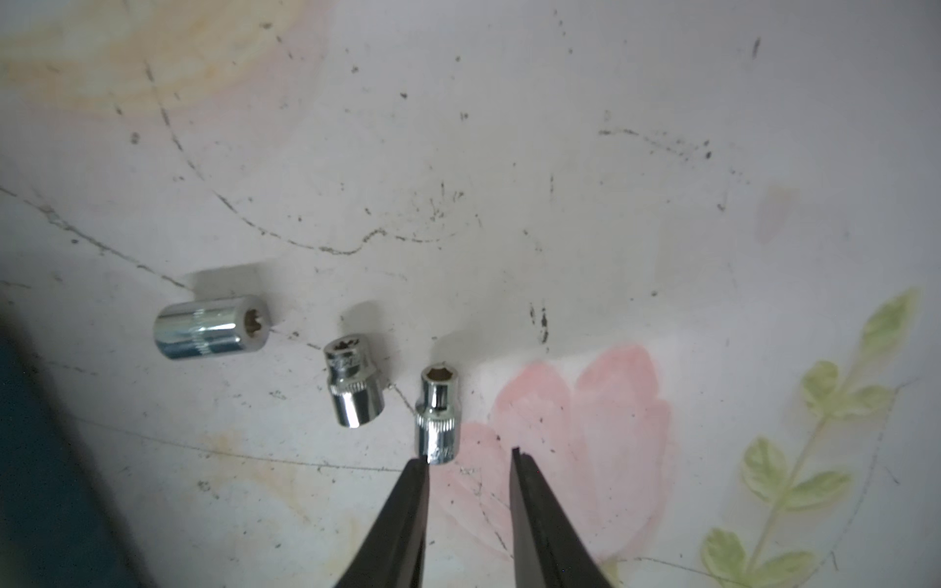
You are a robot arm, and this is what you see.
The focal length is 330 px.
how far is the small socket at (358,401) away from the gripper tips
42 millimetres.
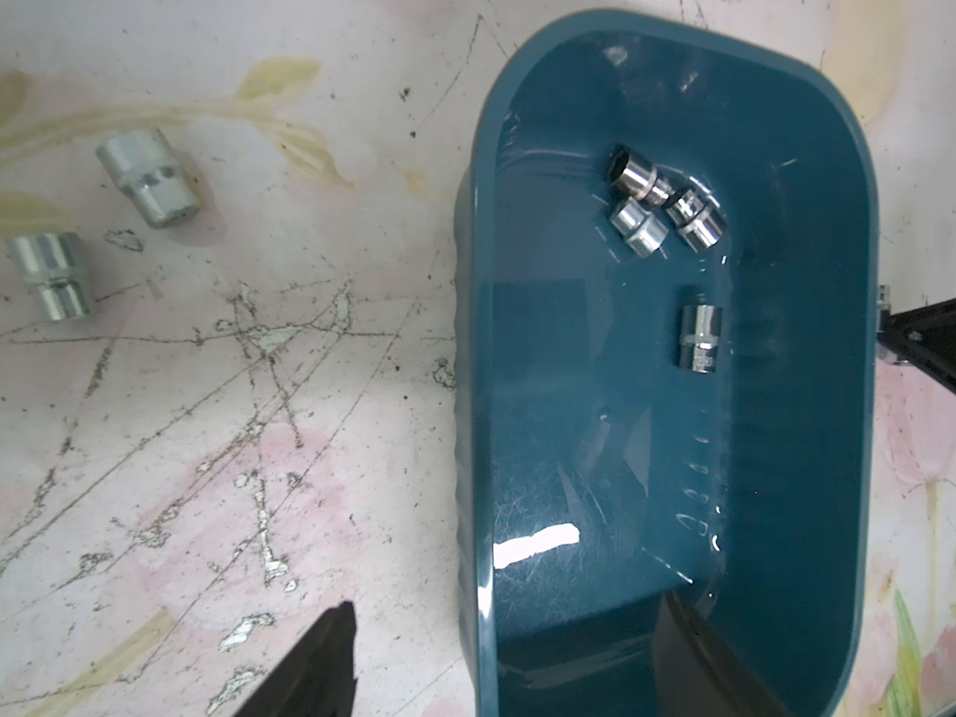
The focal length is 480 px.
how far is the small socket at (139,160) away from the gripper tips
155 millimetres.
